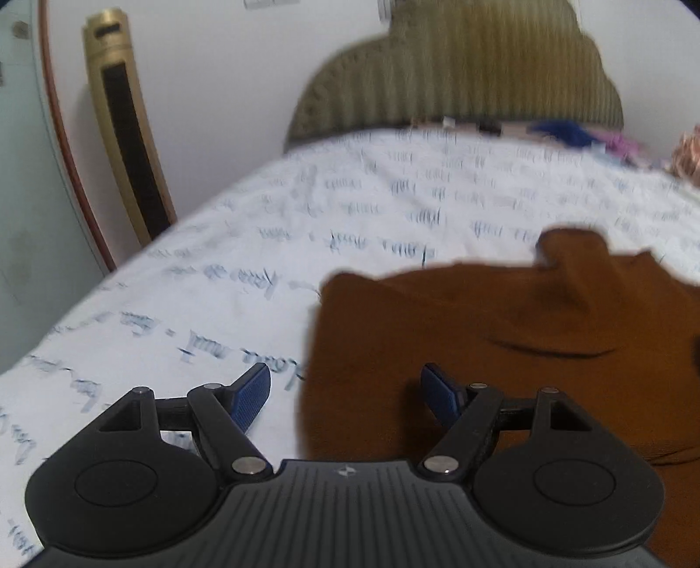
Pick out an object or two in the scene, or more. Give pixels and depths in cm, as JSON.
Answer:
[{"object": "script-printed bedsheet", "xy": [262, 262], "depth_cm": 25.9}]

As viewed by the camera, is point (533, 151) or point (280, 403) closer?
point (280, 403)

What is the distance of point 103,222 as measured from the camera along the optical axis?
2.795ft

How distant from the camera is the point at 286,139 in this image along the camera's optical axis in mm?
950

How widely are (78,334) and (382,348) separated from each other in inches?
10.02

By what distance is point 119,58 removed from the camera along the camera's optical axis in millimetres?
471

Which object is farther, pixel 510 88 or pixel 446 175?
pixel 510 88

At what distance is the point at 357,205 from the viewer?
13.05 inches

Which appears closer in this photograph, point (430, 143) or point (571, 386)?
point (571, 386)

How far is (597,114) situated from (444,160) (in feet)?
5.545

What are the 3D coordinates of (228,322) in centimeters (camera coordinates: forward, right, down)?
(21.1, -8.2, 2.3)

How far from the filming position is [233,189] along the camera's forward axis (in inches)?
18.95

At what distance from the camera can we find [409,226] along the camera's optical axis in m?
0.295

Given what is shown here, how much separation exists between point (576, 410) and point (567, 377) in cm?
10.0

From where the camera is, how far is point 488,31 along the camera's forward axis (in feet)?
2.757

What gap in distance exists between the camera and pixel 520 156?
0.426m

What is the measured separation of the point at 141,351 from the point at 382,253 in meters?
0.201

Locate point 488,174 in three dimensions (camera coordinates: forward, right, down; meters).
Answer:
(0.384, 0.189, -0.155)
